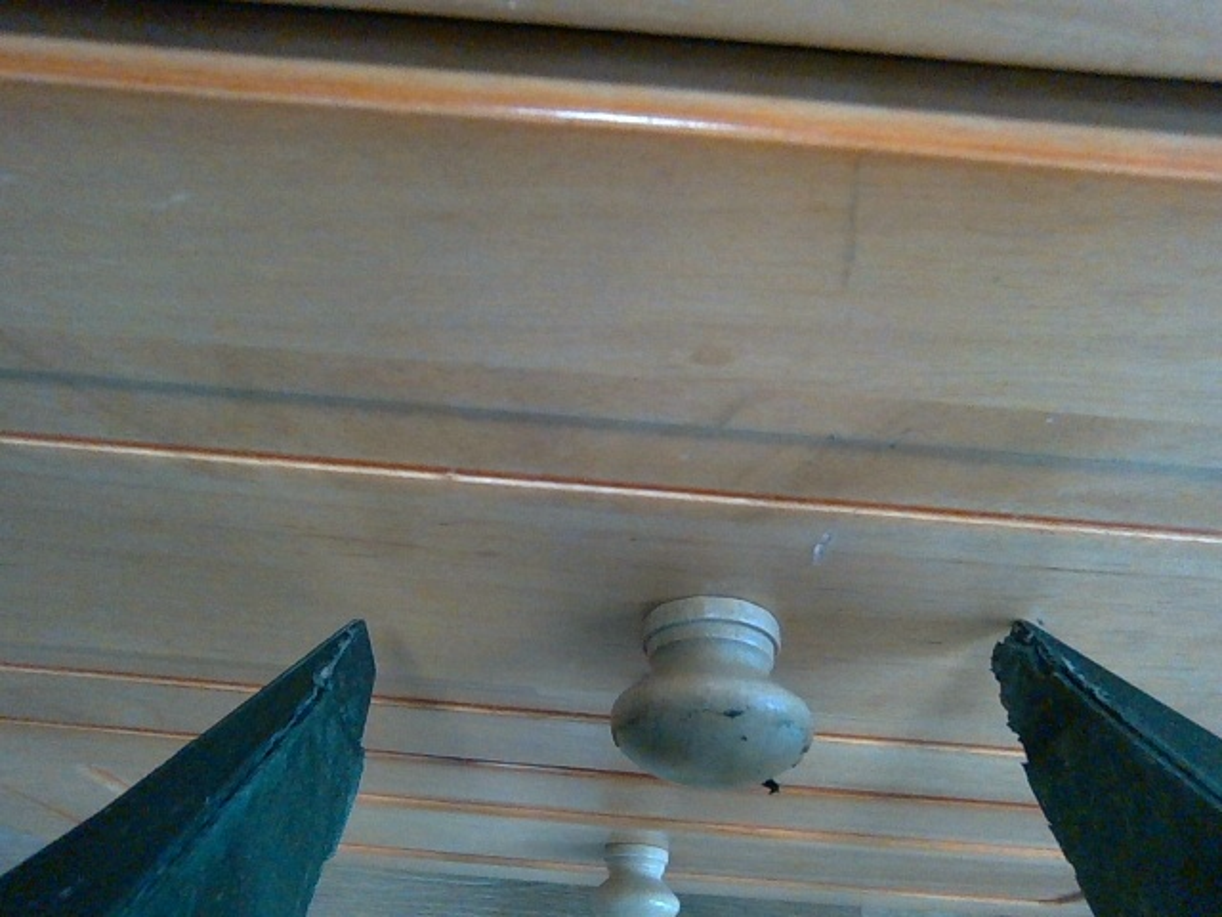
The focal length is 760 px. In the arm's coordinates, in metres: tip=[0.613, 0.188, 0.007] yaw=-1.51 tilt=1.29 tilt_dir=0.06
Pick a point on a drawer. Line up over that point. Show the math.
Drawer: pixel (478, 533)
Going straight down, the gripper lands at: (672, 637)
Offset right in the picture ~ -0.023 m
Offset up in the picture ~ 0.001 m
Picture right, in the arm's axes = (cos(yaw), sin(yaw)) = (cos(-1.51), sin(-1.51)) = (0.061, -0.998)
Picture up, in the arm's axes = (-sin(yaw), cos(yaw)) = (0.998, 0.061)
Move = offset right * picture right + offset up * picture up = -0.023 * (0.061, -0.998) + 0.001 * (0.998, 0.061) = (0.000, 0.023) m
Target = tip + move = (0.613, 0.188) + (0.000, 0.023) = (0.613, 0.211) m
Length of the move = sqrt(0.000**2 + 0.023**2) = 0.023 m
Already lined up (within 0.02 m)? 0.023 >= 0.02, so no
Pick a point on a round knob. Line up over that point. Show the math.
Round knob: pixel (711, 690)
Going straight down, the gripper lands at: (672, 637)
Offset right in the picture ~ 0.003 m
Offset up in the picture ~ -0.011 m
Picture right, in the arm's axes = (cos(yaw), sin(yaw)) = (cos(-1.51), sin(-1.51)) = (0.061, -0.998)
Picture up, in the arm's axes = (-sin(yaw), cos(yaw)) = (0.998, 0.061)
Move = offset right * picture right + offset up * picture up = 0.003 * (0.061, -0.998) + (-0.011) * (0.998, 0.061) = (-0.011, -0.004) m
Target = tip + move = (0.613, 0.188) + (-0.011, -0.004) = (0.602, 0.184) m
Length of the move = sqrt((-0.011)**2 + (-0.004)**2) = 0.012 m
Already lined up (within 0.02 m)? 0.012 < 0.02, so yes
